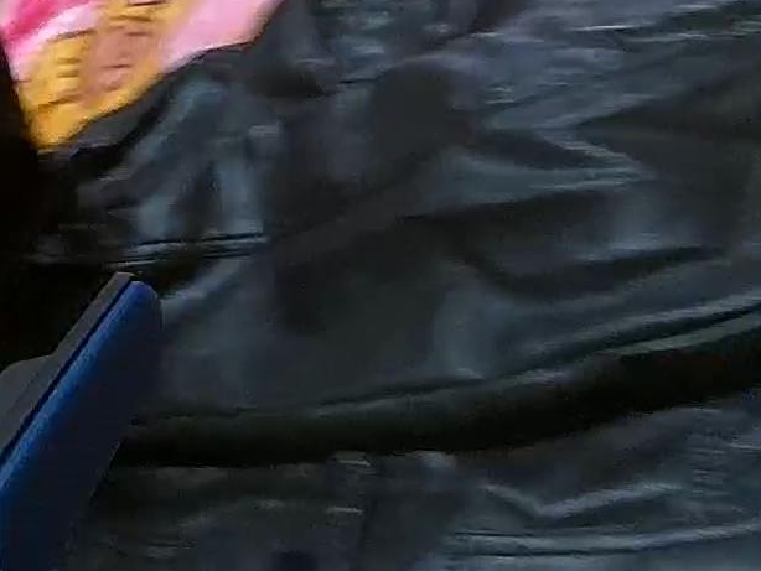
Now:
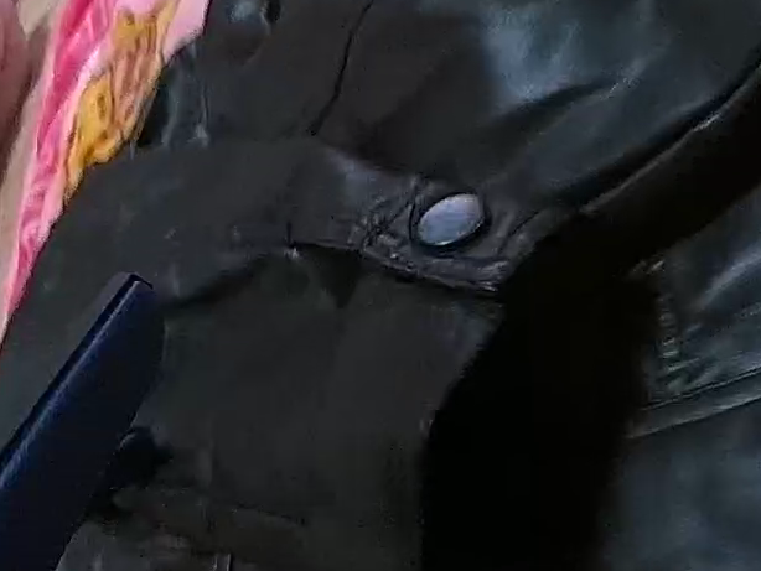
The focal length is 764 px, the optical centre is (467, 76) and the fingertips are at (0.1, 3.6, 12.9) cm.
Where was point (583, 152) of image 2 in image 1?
[674, 299]
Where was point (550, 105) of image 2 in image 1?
[663, 257]
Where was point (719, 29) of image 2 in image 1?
out of view
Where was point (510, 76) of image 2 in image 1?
[626, 221]
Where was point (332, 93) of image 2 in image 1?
[404, 172]
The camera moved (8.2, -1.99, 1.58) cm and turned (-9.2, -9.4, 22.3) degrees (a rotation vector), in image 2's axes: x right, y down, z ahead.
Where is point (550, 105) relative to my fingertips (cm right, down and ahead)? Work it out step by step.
Match in image 1: (663, 257)
Lens distortion: small
With the camera's turn undone = (663, 257) rotated by (9.2, 9.4, -22.3) degrees = (830, 25)
Shift in x = 830 - 550 = 280 px
Pixels from centre = 830 - 467 = 363 px
Depth = (focal length * move right - pixels from centre * move ahead) / shift = (764 * 8.2 - 363 * 1.58) / 280 = (6264.8 - 573.54) / 280 = 5691.26 / 280 = 20.3 cm
Right of the camera = (x - centre x) * depth / focal length = (550 - 467) * 20.3 / 764 = 2.2 cm
Down from the camera = (y - centre y) * depth / focal length = (105 - 76) * 20.3 / 764 = 0.8 cm
Offset = (right, down, depth) - fingertips = (2.2, 0.8, 20.3) - (0.1, 3.6, 12.9) = (2.1, -2.8, 7.4) cm
Would closing now pinch that exact spot? no
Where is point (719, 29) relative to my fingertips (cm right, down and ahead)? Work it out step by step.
Match in image 1: out of view, so can't triangulate
Estimated depth ≈ 17.1 cm
Right of the camera ≈ 5.9 cm
Down from the camera ≈ -1.1 cm
Offset = (right, down, depth) - fingertips = (5.9, -1.1, 17.1) - (0.1, 3.6, 12.9) = (5.8, -4.7, 4.2) cm
Would closing now pinch that exact spot? no
